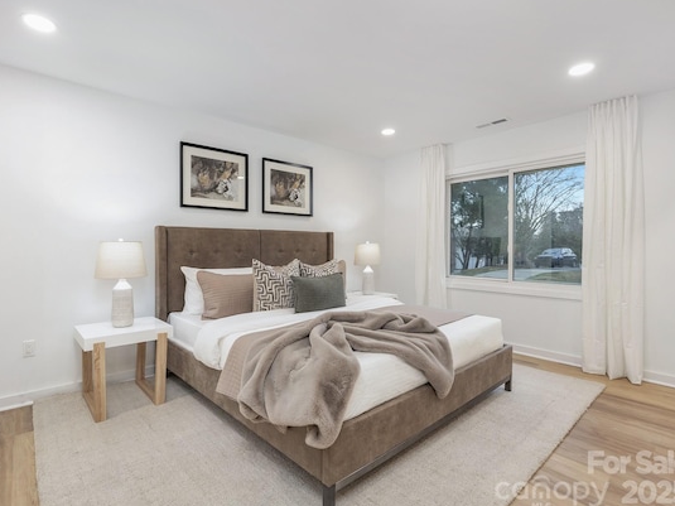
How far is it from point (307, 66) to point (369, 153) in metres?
2.57

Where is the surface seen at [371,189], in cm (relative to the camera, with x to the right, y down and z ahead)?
(48, -91, 521)

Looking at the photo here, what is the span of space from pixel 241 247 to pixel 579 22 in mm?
3066

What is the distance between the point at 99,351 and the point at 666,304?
4514 millimetres

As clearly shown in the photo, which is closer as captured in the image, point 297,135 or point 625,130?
point 625,130

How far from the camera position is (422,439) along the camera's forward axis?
2186 mm

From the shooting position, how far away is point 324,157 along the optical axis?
4.59 m

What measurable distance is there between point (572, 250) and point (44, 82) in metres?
4.98

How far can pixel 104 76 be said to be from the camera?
8.53 feet

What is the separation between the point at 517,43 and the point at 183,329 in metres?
3.10

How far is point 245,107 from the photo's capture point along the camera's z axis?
3.29 meters

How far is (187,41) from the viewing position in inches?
86.6

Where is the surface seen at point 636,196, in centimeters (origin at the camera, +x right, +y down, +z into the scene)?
(261, -50, 332)

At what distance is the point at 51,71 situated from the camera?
251 cm

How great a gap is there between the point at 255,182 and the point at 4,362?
261cm

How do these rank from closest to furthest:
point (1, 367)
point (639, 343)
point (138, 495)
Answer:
point (138, 495)
point (1, 367)
point (639, 343)

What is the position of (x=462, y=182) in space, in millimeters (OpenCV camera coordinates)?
(1590, -908, 4709)

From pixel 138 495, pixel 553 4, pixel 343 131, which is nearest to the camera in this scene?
pixel 138 495

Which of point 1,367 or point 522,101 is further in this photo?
point 522,101

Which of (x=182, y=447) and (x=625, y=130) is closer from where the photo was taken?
(x=182, y=447)

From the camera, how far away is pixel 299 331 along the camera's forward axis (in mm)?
1943

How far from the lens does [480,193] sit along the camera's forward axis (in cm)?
458

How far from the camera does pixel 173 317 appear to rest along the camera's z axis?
2.95 meters
